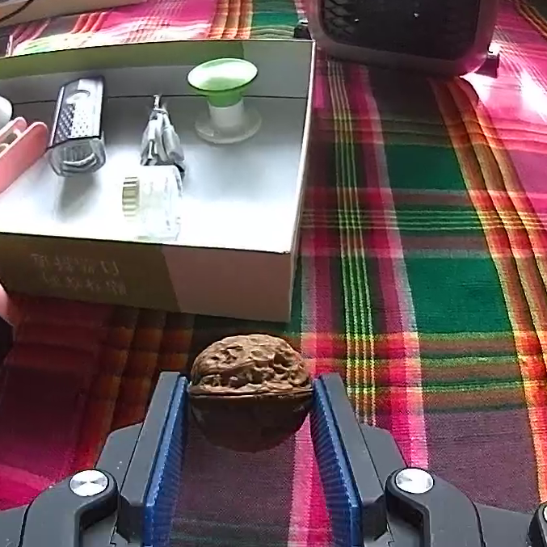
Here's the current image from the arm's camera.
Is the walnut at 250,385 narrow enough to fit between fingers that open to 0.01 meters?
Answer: No.
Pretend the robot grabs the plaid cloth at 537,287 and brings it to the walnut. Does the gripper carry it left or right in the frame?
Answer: Left.
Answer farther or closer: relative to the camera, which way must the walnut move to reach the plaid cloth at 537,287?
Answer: Farther.
